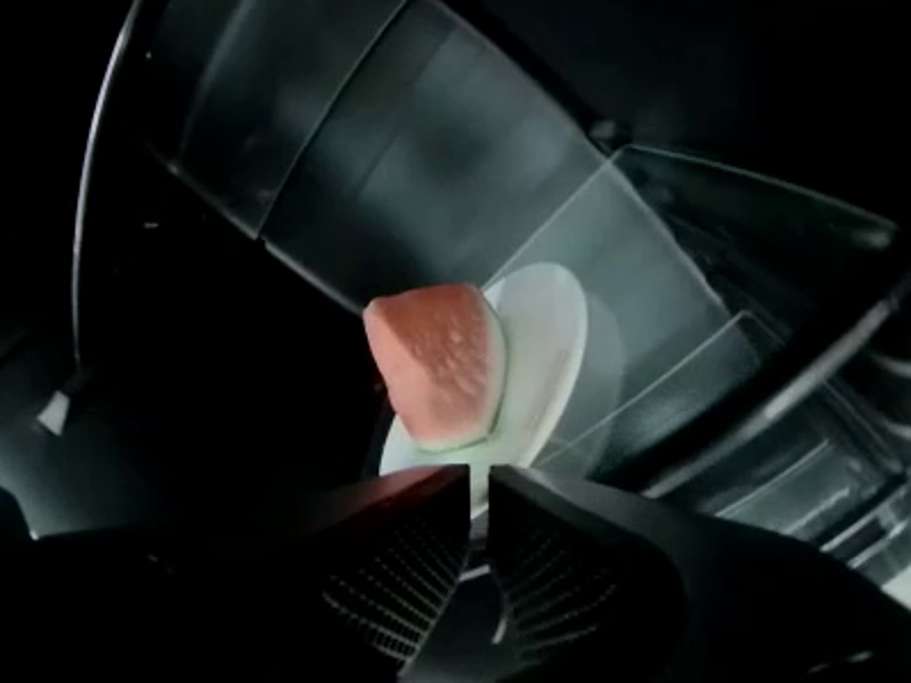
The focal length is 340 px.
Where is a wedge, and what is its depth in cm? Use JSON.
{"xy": [434, 357], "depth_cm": 14.9}
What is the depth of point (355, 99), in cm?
24.8
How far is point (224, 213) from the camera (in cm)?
29.2
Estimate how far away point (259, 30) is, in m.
0.21
